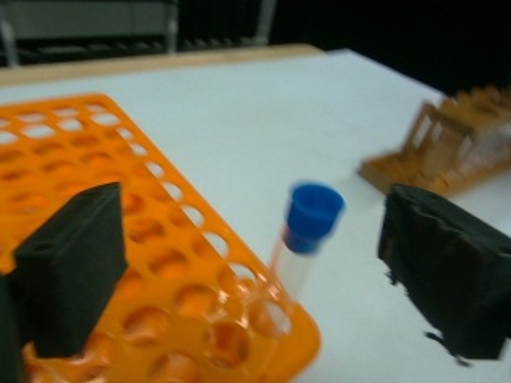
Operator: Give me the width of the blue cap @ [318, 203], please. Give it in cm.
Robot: 1.4 centimeters.
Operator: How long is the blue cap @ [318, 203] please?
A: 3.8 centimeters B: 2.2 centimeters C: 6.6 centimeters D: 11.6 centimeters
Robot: B
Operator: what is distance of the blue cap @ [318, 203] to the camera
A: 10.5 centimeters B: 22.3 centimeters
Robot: A
